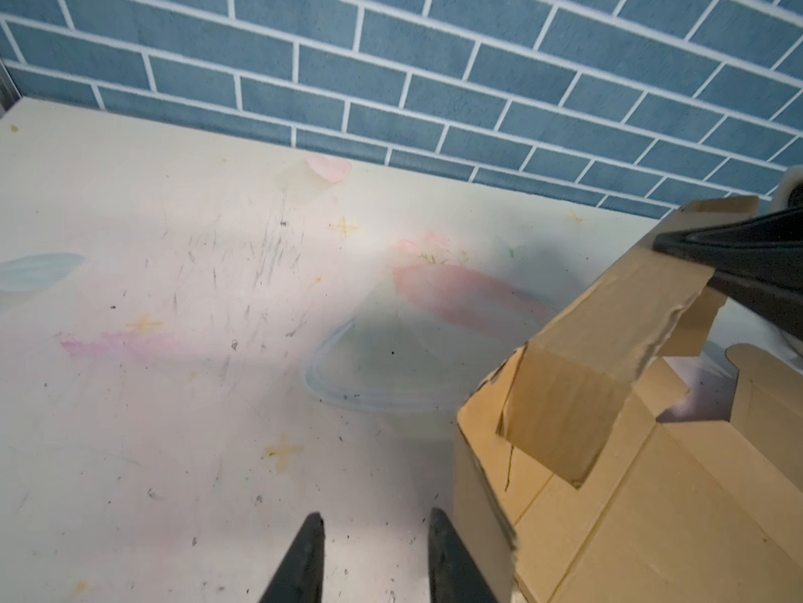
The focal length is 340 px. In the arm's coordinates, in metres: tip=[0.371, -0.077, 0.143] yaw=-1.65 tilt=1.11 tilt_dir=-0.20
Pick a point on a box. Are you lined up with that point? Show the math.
Box: pixel (605, 505)
Spot straight below the gripper: (314, 562)
Error right in the picture ≈ 0.213 m
Error up in the picture ≈ 0.033 m
Picture right, in the arm's axes = (cos(yaw), sin(yaw)) = (cos(-1.65), sin(-1.65)) = (-0.079, -0.997)
Picture up, in the arm's axes = (-sin(yaw), cos(yaw)) = (0.997, -0.079)
Move = error right × picture right + error up × picture up = 0.213 × (-0.079, -0.997) + 0.033 × (0.997, -0.079) = (0.016, -0.215) m
Target = tip + move = (0.371, -0.077) + (0.016, -0.215) = (0.387, -0.292) m
Length of the move = √(0.016² + (-0.215)²) = 0.216 m
Lined up (within 0.02 m)? 0.216 ≥ 0.02, so no
